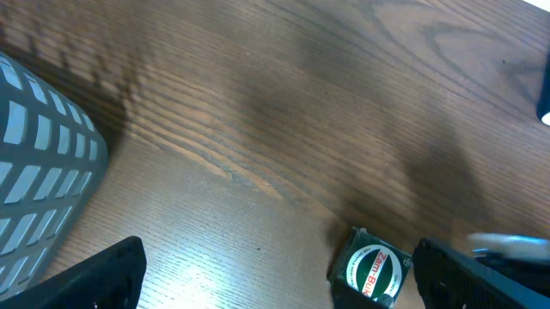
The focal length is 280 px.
- Up or down in my own frame, to aim at the teal packet?
- down
- What's the distance from my viewpoint to the teal packet (meters)?
- ~0.27 metres
- Align with the teal packet: left or right?
- right
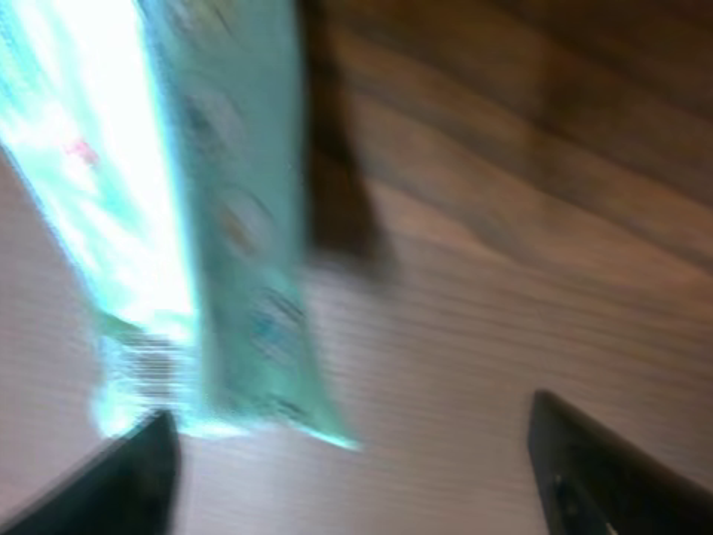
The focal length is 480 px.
- Up or down in my own frame, to aim at the teal packet?
- up
- What's the distance from my viewpoint to the teal packet (meters)?
- ~0.08 metres
- Align with the teal packet: left or right?
- left
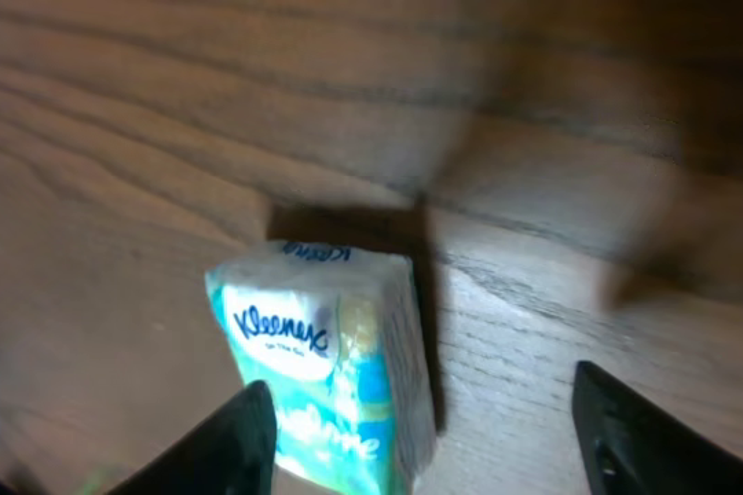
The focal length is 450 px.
- Up or down in my own frame, to aim at the green-and-white Kleenex tissue pack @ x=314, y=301?
- up
- What's the distance from my viewpoint to the green-and-white Kleenex tissue pack (meters)?
- ~0.10 metres
- Align with the green-and-white Kleenex tissue pack: left or right?
- left
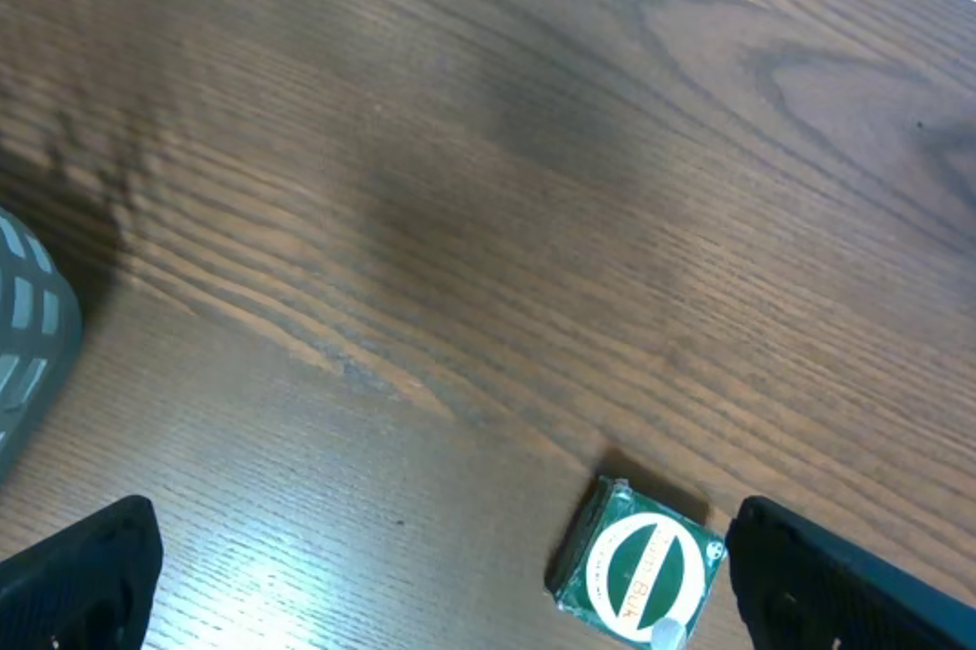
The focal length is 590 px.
- Up or down in my own frame, to aim at the teal packet?
- down
- What's the distance from my viewpoint to the teal packet (meters)?
- ~0.27 metres
- Align with the teal packet: left or right?
- right
